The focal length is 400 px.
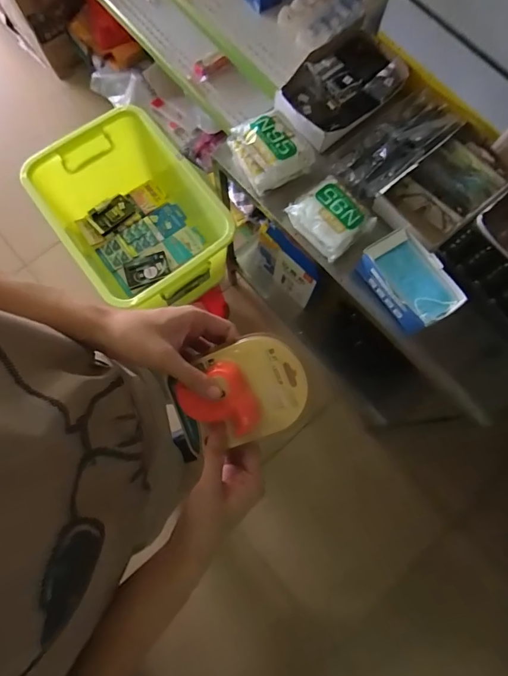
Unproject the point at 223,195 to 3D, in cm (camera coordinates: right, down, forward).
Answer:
(-9.7, -46.4, 130.7)

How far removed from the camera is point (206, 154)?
163.0 cm

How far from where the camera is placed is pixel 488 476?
4.509 feet

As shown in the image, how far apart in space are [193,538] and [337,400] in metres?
1.162

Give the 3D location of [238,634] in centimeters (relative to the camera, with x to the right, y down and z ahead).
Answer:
(-5.2, 101.7, 137.9)

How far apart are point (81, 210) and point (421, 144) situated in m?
0.984

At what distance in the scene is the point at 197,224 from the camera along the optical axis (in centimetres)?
133.0

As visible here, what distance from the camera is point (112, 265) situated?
1.289 meters

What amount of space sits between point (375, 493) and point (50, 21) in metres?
2.365

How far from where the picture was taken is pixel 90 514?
351 mm

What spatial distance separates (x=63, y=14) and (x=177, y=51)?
68.9cm

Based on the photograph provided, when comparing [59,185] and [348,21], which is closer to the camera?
[348,21]

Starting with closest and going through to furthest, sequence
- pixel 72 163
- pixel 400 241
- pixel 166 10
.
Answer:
pixel 400 241, pixel 72 163, pixel 166 10

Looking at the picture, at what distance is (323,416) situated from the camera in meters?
1.523

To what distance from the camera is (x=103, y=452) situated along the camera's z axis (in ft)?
1.273

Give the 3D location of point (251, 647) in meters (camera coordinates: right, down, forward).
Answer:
(-0.009, 1.058, 1.374)

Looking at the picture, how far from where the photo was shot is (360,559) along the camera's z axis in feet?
4.538

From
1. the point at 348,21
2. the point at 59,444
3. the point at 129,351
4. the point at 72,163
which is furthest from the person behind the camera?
the point at 72,163

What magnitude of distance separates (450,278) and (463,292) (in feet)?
0.120

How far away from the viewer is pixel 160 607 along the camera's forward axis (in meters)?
0.399

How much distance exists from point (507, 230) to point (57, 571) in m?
0.920

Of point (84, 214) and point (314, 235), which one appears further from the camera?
point (84, 214)

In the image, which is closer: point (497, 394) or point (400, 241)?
point (400, 241)
